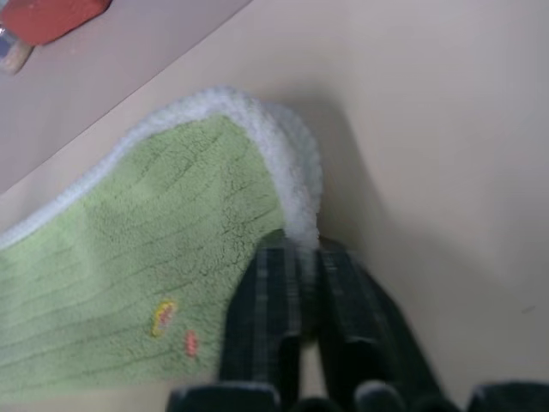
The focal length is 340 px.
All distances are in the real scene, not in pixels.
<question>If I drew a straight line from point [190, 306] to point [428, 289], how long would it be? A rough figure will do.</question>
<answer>74 mm.</answer>
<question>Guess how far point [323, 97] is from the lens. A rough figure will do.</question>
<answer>130 mm.</answer>
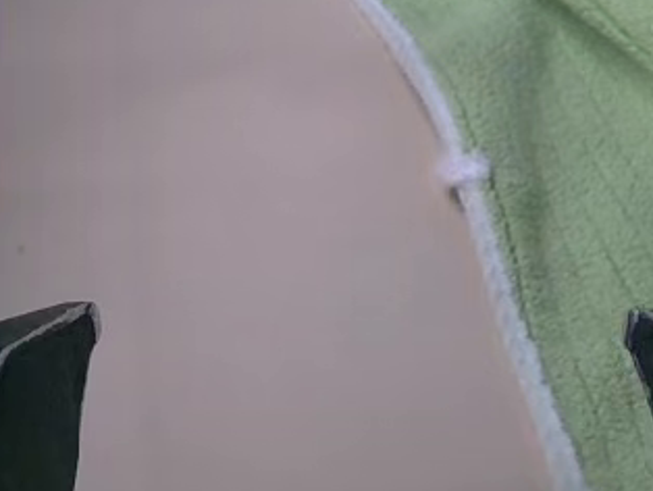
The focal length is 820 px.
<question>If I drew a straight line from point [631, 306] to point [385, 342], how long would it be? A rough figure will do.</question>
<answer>77 mm.</answer>
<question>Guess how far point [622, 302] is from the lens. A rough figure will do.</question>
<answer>260 mm.</answer>
